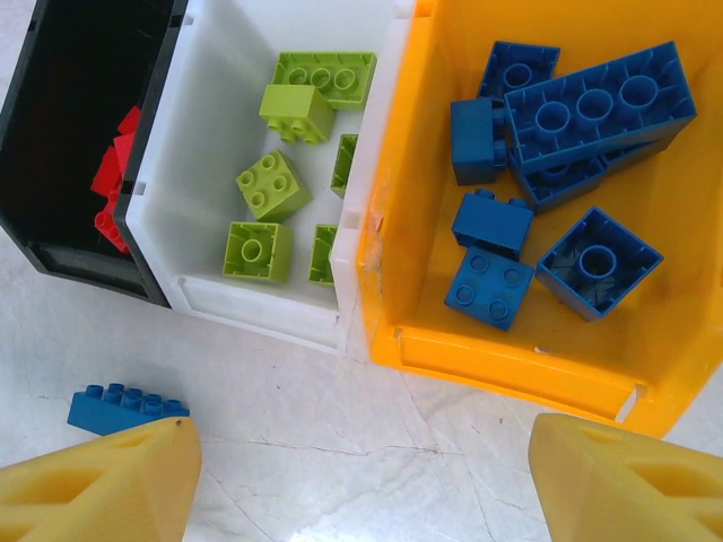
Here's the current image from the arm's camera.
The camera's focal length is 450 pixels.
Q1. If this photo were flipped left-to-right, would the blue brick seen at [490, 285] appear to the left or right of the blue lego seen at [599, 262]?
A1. Right.

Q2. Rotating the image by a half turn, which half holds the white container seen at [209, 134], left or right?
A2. Right.

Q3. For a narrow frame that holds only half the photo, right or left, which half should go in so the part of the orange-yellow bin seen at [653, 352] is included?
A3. Right.

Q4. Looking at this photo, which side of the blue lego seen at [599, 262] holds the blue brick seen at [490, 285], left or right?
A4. Left.

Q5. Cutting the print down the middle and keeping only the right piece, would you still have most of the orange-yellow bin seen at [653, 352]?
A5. Yes.

